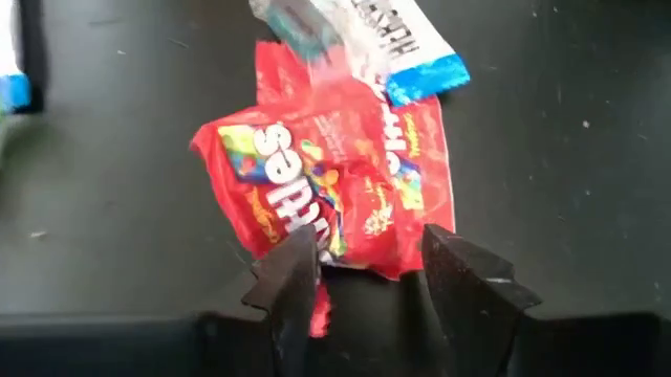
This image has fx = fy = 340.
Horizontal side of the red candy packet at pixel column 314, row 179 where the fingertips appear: right
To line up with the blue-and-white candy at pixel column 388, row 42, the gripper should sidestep right.
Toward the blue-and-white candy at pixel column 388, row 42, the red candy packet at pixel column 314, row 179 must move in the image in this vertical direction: up.
